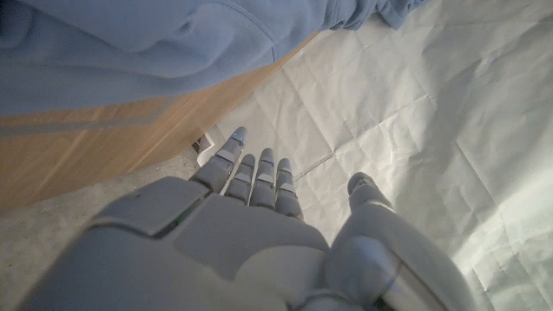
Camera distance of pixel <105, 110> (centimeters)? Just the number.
24.3

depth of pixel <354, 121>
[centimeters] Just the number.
49.8

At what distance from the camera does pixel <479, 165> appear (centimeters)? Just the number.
39.5

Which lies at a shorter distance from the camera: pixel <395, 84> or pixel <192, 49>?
pixel <192, 49>

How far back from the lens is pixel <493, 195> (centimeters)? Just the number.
38.8

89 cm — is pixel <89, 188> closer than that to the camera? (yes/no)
Yes.

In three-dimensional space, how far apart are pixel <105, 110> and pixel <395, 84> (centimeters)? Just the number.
55.3

